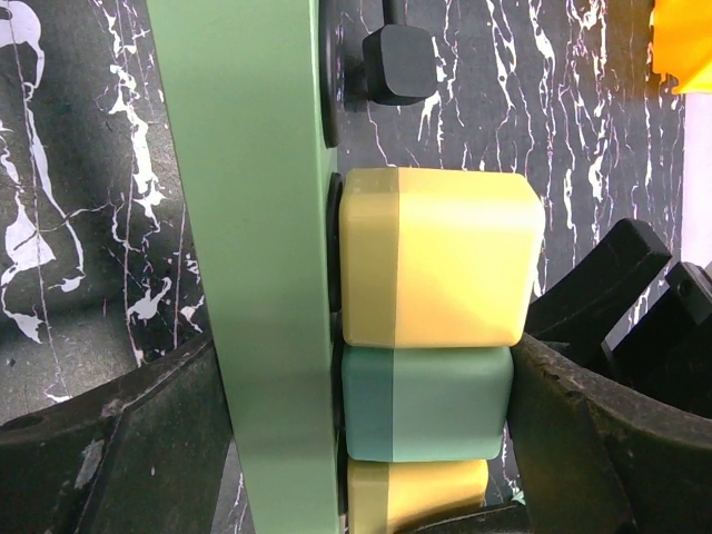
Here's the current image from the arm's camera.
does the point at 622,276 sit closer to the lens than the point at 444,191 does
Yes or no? no
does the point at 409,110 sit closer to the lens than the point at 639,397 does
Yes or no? no
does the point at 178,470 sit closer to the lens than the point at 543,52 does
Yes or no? yes
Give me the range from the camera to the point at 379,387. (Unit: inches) 4.6 inches
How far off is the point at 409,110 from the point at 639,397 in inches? 9.3 inches
